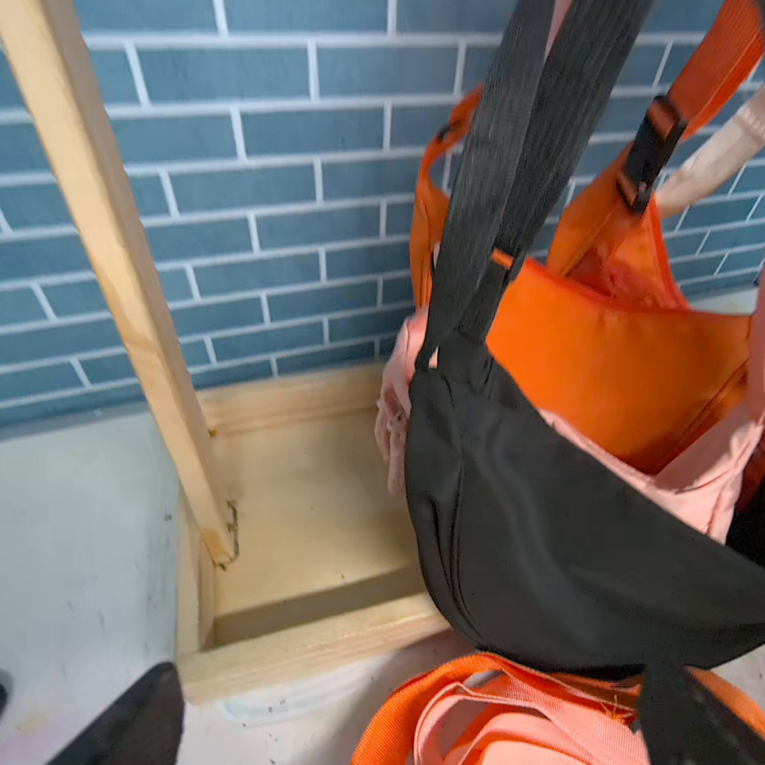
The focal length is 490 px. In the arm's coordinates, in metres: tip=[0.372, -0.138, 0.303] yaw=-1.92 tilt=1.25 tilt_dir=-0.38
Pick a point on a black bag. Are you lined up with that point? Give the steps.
Black bag: at (562, 548)
Where the gripper would land if it went straight down: below the image
Gap right in the image ≈ 0.102 m
Gap up in the image ≈ 0.106 m
Image right, in the arm's axes = (cos(yaw), sin(yaw)) = (cos(-1.92), sin(-1.92)) = (-0.342, -0.940)
Image up, in the arm's axes = (-sin(yaw), cos(yaw)) = (0.940, -0.342)
Move = gap right * image right + gap up * image up = 0.102 * (-0.342, -0.940) + 0.106 * (0.940, -0.342) = (0.065, -0.132) m
New position = tip + move = (0.372, -0.138) + (0.065, -0.132) = (0.437, -0.270) m
Length of the move = sqrt(0.065^2 + (-0.132)^2) = 0.147 m
Lined up (within 0.02 m)? 0.147 >= 0.02, so no
